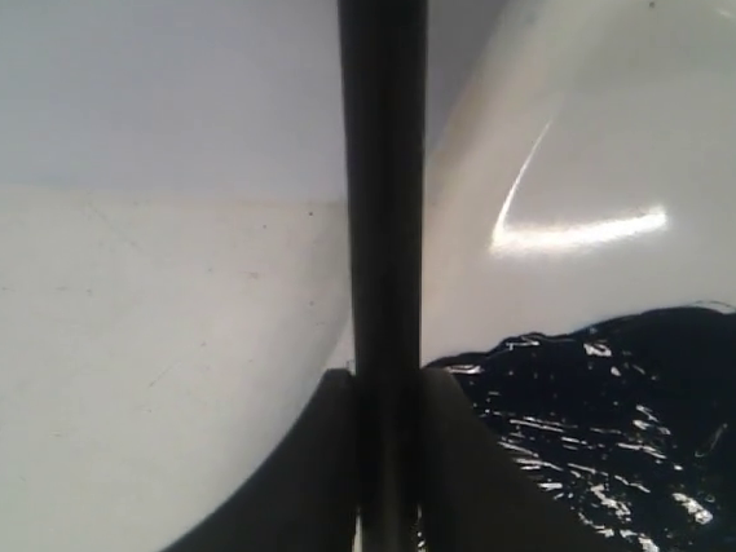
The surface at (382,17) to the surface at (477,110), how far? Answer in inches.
About 1.7 inches, straight-line.
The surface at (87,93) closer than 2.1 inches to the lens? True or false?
False
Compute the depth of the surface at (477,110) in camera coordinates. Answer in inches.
That's 4.7 inches.
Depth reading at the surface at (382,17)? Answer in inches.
Around 3.2 inches.
